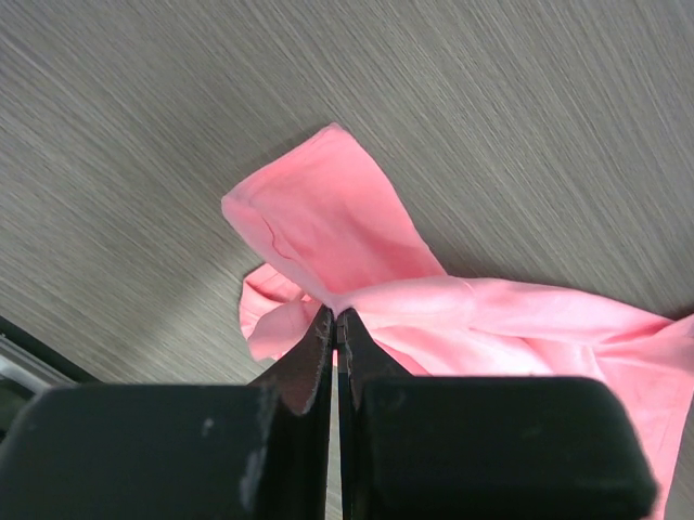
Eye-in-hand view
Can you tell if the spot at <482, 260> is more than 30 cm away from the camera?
Yes
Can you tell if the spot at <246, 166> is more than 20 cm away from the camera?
Yes
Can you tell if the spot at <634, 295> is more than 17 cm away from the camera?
Yes
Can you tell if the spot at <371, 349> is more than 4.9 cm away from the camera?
Yes
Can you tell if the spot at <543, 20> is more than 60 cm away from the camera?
No
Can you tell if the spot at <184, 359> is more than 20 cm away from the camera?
Yes
